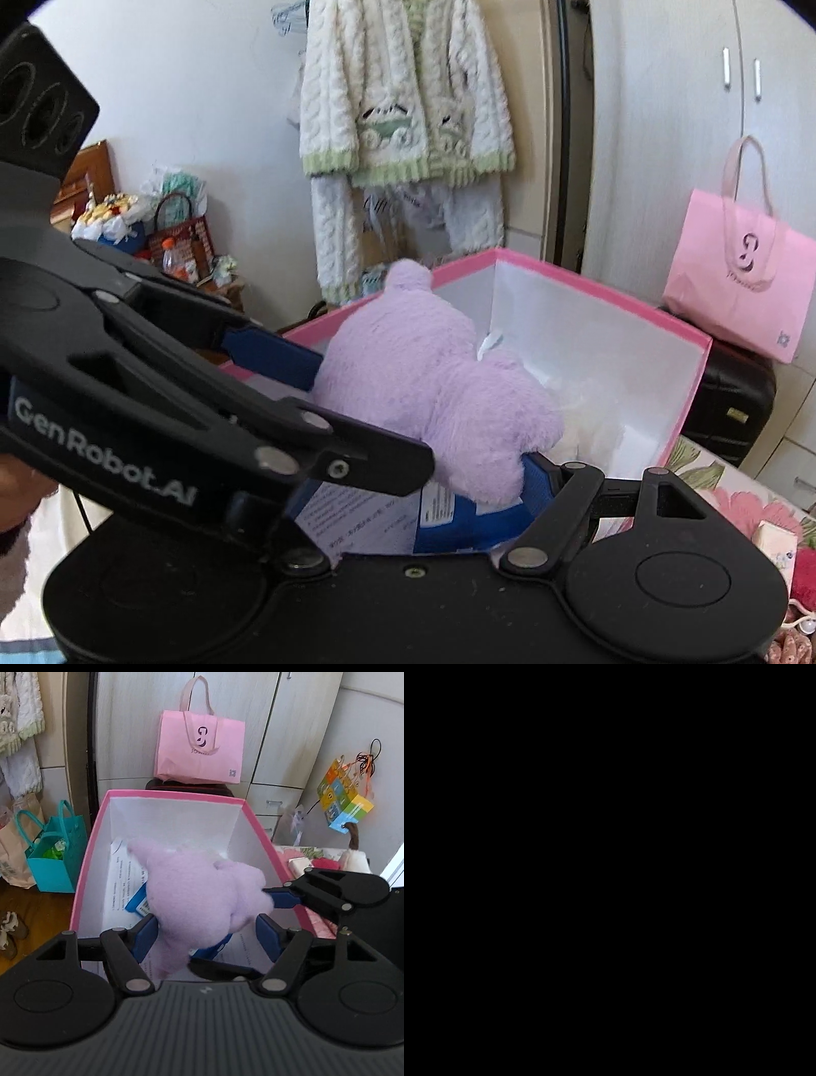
[request] distance from camera to the surface at (483, 188) in inches? Leave out the unit.
[reply] 40.0
[request] what's the real distance the plush at (429, 379) to the surface at (256, 349)
Measure in inches. Leave out the unit.
[reply] 2.9
[request] Quick one: depth of the box at (602, 297) in inches? Leave out the unit.
[reply] 10.4
[request] Estimate depth: the plush at (429, 379). Measure in inches. Leave out the unit.
[reply] 5.1
[request] Judging from the image, how far is the box at (602, 297) from the surface at (483, 188) in inches? Leave out the unit.
[reply] 34.7
[request] Can you tell if the surface at (429, 237) is closer to the camera than the surface at (366, 113)?
[reply] no
